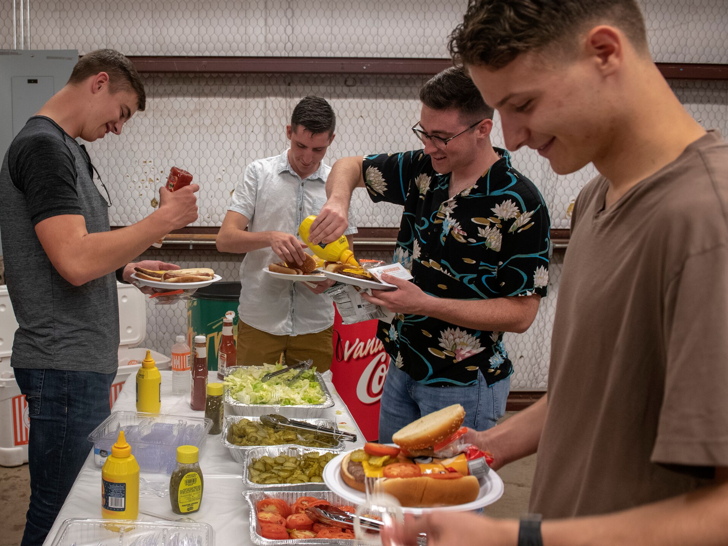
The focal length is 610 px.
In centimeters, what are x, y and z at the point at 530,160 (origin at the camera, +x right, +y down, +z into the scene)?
(135, -91, 491)

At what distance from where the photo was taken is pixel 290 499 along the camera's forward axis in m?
1.59

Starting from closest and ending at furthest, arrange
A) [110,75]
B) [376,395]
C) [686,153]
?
1. [686,153]
2. [110,75]
3. [376,395]

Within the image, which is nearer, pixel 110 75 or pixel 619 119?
pixel 619 119

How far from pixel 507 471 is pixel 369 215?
7.18 ft

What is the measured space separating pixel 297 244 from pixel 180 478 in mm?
1530

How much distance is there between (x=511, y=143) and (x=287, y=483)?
1069 millimetres

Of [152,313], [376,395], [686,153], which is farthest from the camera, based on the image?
[152,313]

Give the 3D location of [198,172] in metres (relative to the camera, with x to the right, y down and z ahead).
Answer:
(-1.29, -0.79, 4.76)

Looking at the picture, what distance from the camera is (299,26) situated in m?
4.69

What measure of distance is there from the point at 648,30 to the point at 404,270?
167 inches

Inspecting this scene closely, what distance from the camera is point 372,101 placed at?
4789mm

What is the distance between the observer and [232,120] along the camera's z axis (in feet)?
15.5

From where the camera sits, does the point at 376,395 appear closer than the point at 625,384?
No

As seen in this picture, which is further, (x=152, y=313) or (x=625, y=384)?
(x=152, y=313)

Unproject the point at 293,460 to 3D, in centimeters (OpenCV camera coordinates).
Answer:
(-20, 53, 172)

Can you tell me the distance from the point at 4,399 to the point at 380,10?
3773 millimetres

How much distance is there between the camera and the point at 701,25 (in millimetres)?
4889

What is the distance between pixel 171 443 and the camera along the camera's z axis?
1775 millimetres

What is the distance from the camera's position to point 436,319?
83.0 inches

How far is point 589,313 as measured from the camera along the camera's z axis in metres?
0.91

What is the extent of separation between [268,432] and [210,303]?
2227 millimetres

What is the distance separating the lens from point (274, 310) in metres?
3.46
